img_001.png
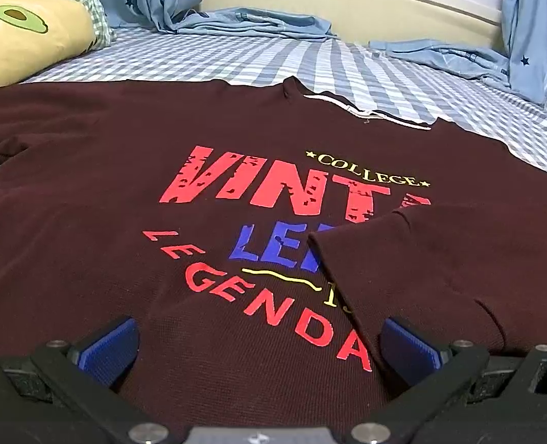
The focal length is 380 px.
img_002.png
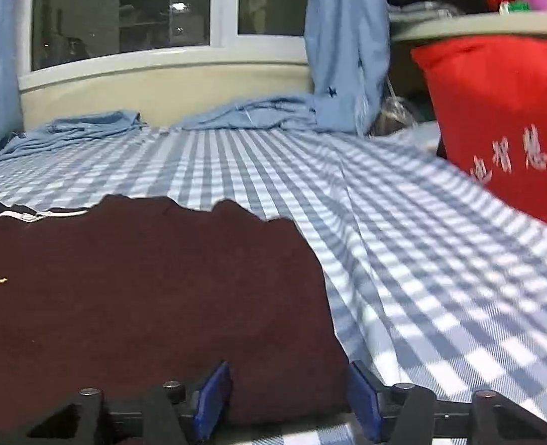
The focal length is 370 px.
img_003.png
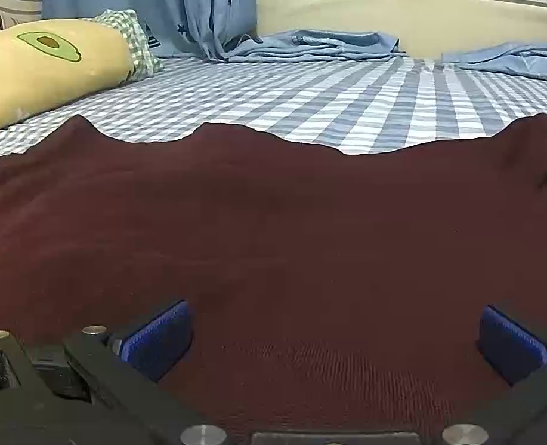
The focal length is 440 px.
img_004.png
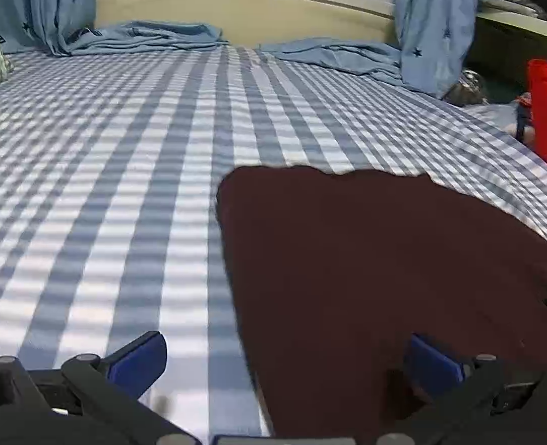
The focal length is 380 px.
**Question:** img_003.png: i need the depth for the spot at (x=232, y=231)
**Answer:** It's 24.9 cm away.

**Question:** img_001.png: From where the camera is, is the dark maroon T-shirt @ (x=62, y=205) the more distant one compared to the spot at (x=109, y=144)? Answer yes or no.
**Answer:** No

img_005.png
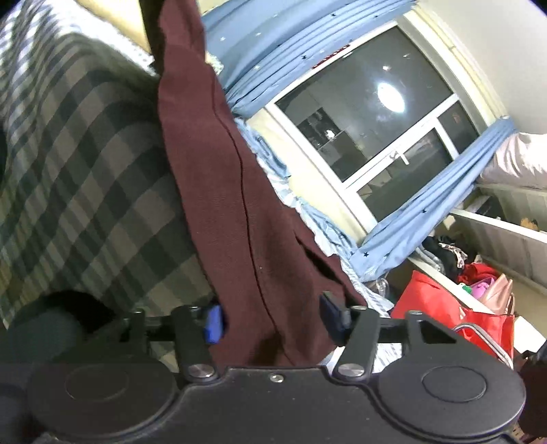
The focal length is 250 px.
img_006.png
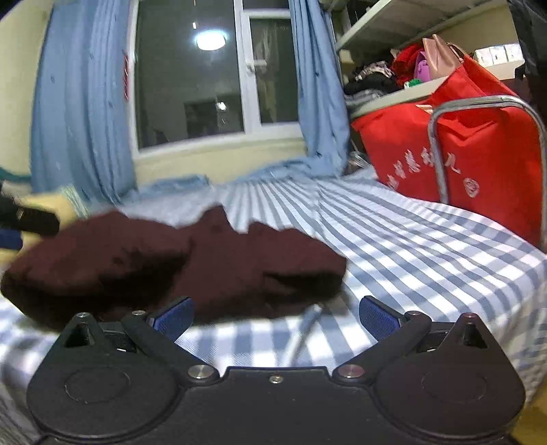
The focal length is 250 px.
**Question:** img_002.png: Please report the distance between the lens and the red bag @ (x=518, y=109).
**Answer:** I'd estimate 38.5 cm.

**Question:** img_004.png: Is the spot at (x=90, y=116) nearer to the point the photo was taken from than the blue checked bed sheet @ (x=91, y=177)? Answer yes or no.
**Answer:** No

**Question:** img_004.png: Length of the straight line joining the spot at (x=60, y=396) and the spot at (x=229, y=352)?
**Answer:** Around 14.8 cm.

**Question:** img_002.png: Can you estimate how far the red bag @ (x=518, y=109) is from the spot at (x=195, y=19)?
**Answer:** The distance is about 132.0 cm.

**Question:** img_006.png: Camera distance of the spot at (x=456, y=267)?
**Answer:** Estimated at 24.4 cm.

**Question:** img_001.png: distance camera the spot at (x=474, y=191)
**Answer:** The spot at (x=474, y=191) sits about 30.5 cm away.

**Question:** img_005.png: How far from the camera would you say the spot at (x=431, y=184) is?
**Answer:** That's 146.0 cm.

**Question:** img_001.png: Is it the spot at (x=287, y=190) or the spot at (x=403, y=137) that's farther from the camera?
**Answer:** I'd go with the spot at (x=403, y=137).

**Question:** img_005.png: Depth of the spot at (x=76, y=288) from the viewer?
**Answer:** 21.2 cm, roughly.

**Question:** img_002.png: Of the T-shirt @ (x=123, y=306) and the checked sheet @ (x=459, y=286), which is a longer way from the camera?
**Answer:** The checked sheet sits farther back.

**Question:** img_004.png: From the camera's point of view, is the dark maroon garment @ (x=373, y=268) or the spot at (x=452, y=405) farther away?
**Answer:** The dark maroon garment @ (x=373, y=268) is more distant.

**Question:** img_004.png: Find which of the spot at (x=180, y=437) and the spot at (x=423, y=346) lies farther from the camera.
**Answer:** The spot at (x=423, y=346), I'd say.

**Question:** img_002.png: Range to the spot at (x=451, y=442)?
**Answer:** Approximately 13.0 cm.

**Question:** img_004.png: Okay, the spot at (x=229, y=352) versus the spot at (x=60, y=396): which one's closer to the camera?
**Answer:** It's the spot at (x=60, y=396).

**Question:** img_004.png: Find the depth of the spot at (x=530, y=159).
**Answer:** The camera is 65.3 cm from the spot at (x=530, y=159).

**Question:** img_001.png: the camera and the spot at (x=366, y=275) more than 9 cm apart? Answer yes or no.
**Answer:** Yes

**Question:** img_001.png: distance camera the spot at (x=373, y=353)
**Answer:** I'd say 14.2 cm.

